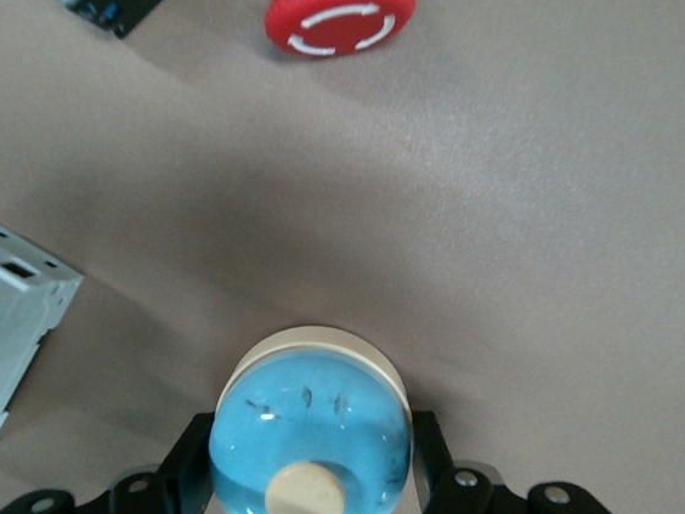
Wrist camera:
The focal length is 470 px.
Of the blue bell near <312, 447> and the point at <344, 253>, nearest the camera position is the blue bell near <312, 447>.
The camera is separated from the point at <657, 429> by 154 millimeters.
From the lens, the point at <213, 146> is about 143 millimeters away.
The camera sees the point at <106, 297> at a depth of 151 millimeters.
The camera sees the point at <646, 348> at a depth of 150 millimeters.
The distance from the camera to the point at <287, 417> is 119 millimeters.
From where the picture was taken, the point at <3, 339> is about 126 millimeters away.
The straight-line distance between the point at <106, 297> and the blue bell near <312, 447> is 84 millimeters.
